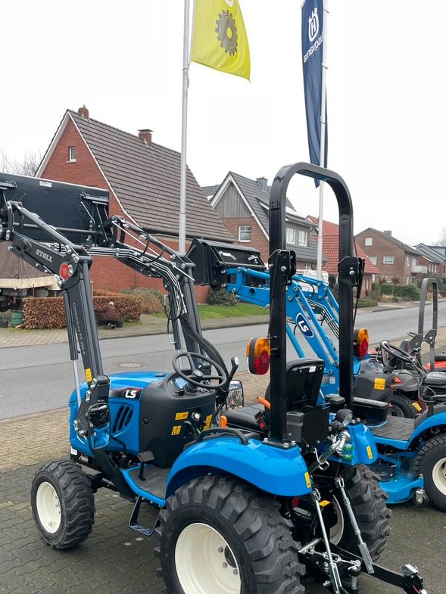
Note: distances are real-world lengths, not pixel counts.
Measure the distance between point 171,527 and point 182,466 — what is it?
322mm

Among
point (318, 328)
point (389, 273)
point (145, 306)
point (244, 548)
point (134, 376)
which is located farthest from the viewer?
point (389, 273)

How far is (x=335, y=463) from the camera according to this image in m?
3.05

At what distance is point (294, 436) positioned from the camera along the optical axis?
107 inches

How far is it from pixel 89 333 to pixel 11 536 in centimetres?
165

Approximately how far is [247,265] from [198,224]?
22.9 meters

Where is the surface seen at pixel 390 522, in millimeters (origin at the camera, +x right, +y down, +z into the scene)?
(1352, 1822, 4240)

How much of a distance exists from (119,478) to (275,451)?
1438mm

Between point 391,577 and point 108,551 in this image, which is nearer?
point 391,577

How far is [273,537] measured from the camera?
8.18 feet

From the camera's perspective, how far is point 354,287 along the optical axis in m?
3.09

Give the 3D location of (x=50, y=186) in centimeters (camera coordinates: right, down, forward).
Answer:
(-134, -85, 424)

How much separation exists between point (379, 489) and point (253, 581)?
1.20m

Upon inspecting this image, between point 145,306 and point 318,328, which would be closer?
point 318,328

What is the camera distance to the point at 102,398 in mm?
3532

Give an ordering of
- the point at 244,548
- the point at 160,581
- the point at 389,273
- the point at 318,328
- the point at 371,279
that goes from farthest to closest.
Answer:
the point at 389,273 → the point at 371,279 → the point at 318,328 → the point at 160,581 → the point at 244,548

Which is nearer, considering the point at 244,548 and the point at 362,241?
the point at 244,548

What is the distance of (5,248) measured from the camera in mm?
19186

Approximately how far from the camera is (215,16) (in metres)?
8.82

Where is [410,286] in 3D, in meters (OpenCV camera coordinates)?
(19.48, -1.09, 55.65)

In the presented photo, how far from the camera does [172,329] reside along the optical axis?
4.60 metres

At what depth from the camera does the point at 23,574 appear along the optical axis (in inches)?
132

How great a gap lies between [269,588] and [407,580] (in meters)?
0.73
